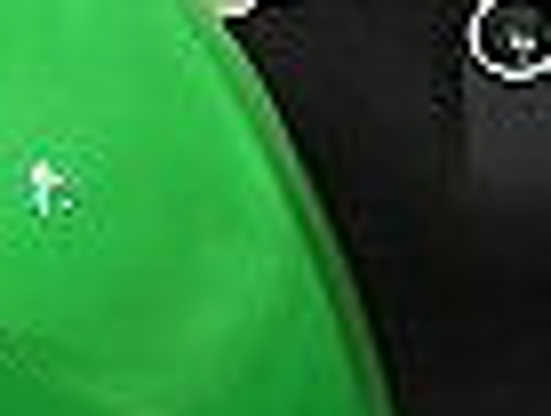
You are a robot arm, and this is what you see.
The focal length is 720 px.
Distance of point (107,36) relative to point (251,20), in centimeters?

31.6cm

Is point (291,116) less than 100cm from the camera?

Yes

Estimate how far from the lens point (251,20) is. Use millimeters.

466mm

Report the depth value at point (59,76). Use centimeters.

16.8cm

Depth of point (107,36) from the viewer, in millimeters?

162mm

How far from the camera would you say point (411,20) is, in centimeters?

43.9cm

